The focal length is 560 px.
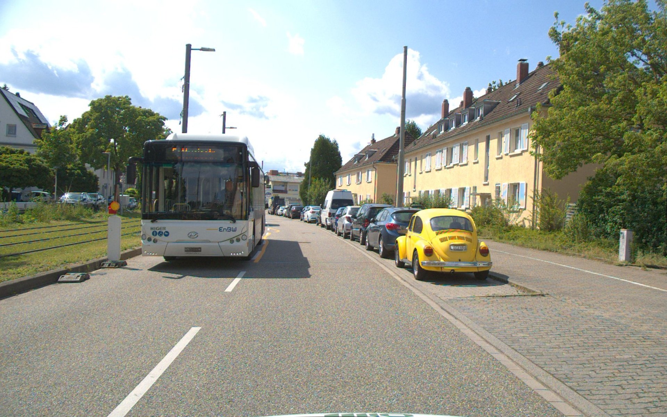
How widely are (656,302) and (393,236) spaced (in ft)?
26.6

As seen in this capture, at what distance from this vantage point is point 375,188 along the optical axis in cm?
6371

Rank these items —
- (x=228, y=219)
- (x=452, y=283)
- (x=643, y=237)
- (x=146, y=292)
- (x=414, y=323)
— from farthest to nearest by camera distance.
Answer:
(x=643, y=237) > (x=228, y=219) > (x=452, y=283) > (x=146, y=292) > (x=414, y=323)

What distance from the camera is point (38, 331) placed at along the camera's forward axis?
6846 millimetres

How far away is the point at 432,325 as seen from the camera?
291 inches

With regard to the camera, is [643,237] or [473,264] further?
[643,237]

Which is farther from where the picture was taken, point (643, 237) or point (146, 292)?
point (643, 237)

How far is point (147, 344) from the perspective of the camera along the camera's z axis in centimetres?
628

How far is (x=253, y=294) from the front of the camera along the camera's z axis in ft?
32.5

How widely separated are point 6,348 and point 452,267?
26.0 feet

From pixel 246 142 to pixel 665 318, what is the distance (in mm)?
11248

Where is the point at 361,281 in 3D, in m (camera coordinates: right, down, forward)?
(0.46, 1.52, 11.77)

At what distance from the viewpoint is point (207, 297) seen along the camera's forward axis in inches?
375

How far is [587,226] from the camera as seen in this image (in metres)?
20.6

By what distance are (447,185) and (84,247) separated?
93.0ft

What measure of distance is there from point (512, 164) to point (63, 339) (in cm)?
2746

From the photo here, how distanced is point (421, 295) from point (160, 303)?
4.43 meters

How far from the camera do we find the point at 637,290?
34.1 ft

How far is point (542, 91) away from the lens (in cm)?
3041

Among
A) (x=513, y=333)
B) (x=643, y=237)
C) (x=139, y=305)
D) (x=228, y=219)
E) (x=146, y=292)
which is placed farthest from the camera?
(x=643, y=237)

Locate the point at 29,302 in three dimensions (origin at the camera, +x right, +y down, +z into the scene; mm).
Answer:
(-4972, 1486, 9019)

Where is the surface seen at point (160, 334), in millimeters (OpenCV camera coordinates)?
(-2141, 1478, 6718)
